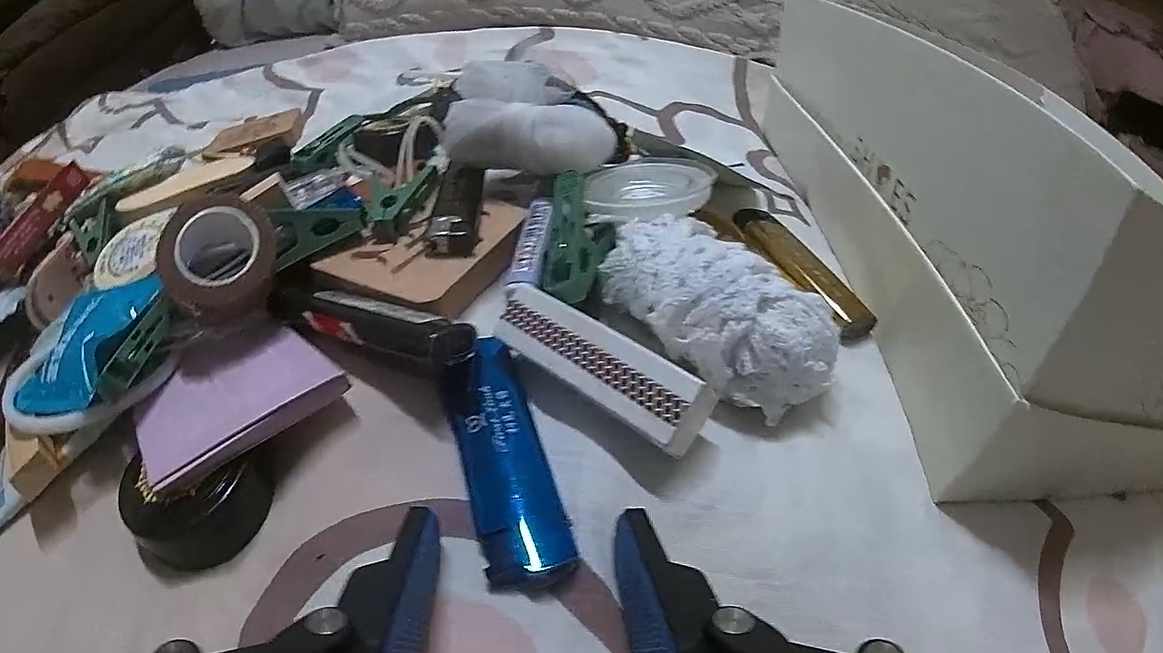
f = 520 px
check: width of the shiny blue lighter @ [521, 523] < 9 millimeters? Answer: no
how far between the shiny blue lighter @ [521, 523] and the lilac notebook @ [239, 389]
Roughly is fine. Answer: roughly 91 millimeters
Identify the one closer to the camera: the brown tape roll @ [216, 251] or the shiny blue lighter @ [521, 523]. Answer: the shiny blue lighter
